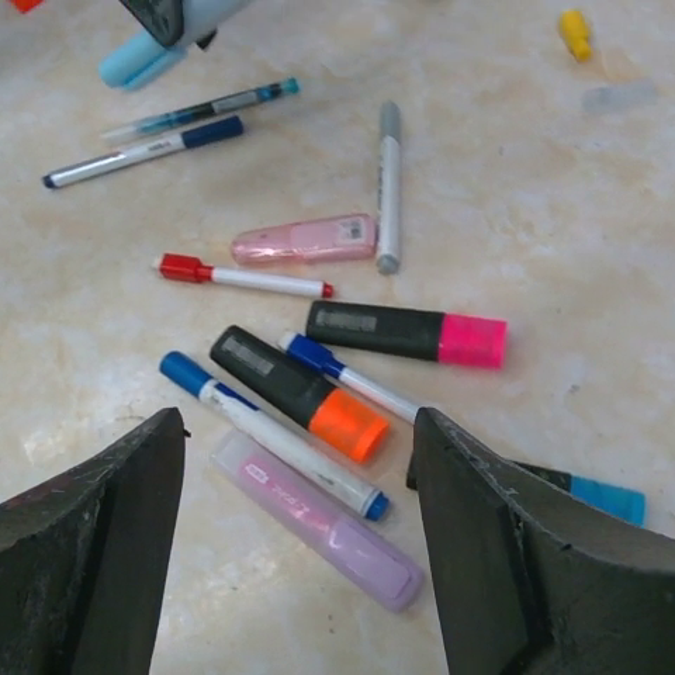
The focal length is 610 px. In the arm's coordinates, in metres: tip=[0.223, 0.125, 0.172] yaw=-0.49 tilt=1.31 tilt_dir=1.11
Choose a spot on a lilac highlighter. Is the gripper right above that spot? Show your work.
Lilac highlighter: at (366, 558)
Going straight down, the gripper lands at: (346, 522)
Gap right in the picture ≈ 0.009 m
Gap up in the picture ≈ -0.017 m
Picture right, in the arm's axes = (cos(yaw), sin(yaw)) = (cos(-0.49), sin(-0.49)) = (0.882, -0.471)
Picture up, in the arm's axes = (-sin(yaw), cos(yaw)) = (0.471, 0.882)
Move = gap right * picture right + gap up * picture up = 0.009 * (0.882, -0.471) + (-0.017) * (0.471, 0.882) = (0.000, -0.019) m
Goal = tip + move = (0.223, 0.125) + (0.000, -0.019) = (0.223, 0.106) m
Distance to move = sqrt(0.000^2 + (-0.019)^2) = 0.019 m
Lined up (within 0.02 m)? 0.019 < 0.02, so yes
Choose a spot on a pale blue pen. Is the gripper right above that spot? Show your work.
Pale blue pen: at (151, 125)
Going straight down, the gripper lands at: (346, 522)
Gap right in the picture ≈ -0.130 m
Gap up in the picture ≈ 0.271 m
Picture right, in the arm's axes = (cos(yaw), sin(yaw)) = (cos(-0.49), sin(-0.49)) = (0.882, -0.471)
Picture up, in the arm's axes = (-sin(yaw), cos(yaw)) = (0.471, 0.882)
Move = gap right * picture right + gap up * picture up = -0.130 * (0.882, -0.471) + 0.271 * (0.471, 0.882) = (0.013, 0.300) m
Goal = tip + move = (0.223, 0.125) + (0.013, 0.300) = (0.236, 0.425) m
Distance to move = sqrt(0.013^2 + 0.300^2) = 0.300 m
Lined up (within 0.02 m)? 0.300 >= 0.02, so no
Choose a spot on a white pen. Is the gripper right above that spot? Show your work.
White pen: at (391, 118)
Going straight down, the gripper lands at: (346, 522)
Gap right in the picture ≈ 0.035 m
Gap up in the picture ≈ 0.247 m
Picture right, in the arm's axes = (cos(yaw), sin(yaw)) = (cos(-0.49), sin(-0.49)) = (0.882, -0.471)
Picture up, in the arm's axes = (-sin(yaw), cos(yaw)) = (0.471, 0.882)
Move = gap right * picture right + gap up * picture up = 0.035 * (0.882, -0.471) + 0.247 * (0.471, 0.882) = (0.147, 0.201) m
Goal = tip + move = (0.223, 0.125) + (0.147, 0.201) = (0.370, 0.326) m
Distance to move = sqrt(0.147^2 + 0.201^2) = 0.249 m
Lined up (within 0.02 m)? 0.249 >= 0.02, so no
